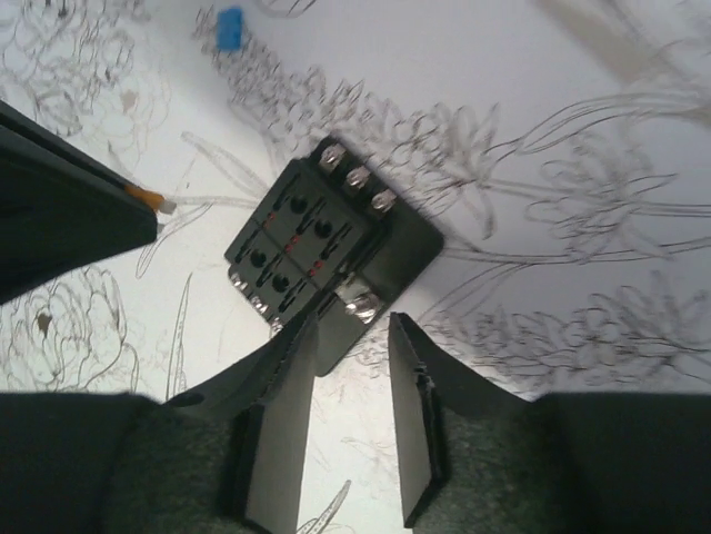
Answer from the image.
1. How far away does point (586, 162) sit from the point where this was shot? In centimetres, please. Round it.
16
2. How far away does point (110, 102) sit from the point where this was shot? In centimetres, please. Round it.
25
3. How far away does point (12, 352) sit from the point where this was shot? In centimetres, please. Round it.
30
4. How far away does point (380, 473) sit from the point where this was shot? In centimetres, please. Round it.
19
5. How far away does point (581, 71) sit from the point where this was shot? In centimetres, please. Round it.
16
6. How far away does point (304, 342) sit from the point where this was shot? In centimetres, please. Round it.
11
